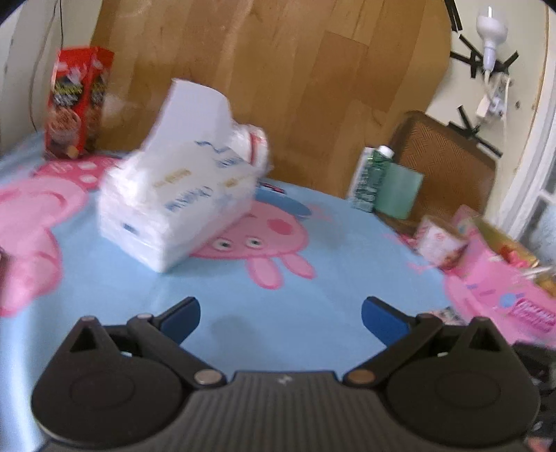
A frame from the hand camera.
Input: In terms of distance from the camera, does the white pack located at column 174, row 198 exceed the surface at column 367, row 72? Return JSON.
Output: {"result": false}
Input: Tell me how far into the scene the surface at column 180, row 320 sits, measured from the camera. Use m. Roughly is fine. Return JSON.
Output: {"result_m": 0.11}
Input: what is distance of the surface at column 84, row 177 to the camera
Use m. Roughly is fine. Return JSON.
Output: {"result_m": 0.26}
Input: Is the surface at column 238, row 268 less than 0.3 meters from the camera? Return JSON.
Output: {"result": true}
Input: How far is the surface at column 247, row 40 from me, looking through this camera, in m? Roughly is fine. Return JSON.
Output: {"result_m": 0.37}
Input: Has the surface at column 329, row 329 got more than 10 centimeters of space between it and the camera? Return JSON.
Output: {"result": true}
